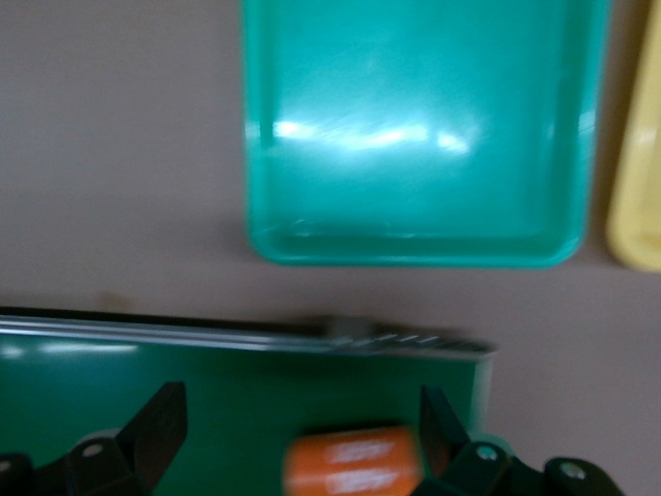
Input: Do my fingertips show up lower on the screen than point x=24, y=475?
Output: No.
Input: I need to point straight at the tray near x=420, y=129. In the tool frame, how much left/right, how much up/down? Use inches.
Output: It's 3.2 in to the right and 5.3 in up in the gripper's frame.
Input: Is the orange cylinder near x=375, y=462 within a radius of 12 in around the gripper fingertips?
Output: Yes
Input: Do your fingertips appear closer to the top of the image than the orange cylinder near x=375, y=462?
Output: Yes.
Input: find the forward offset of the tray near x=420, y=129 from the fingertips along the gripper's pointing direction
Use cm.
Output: It's 16.2 cm.
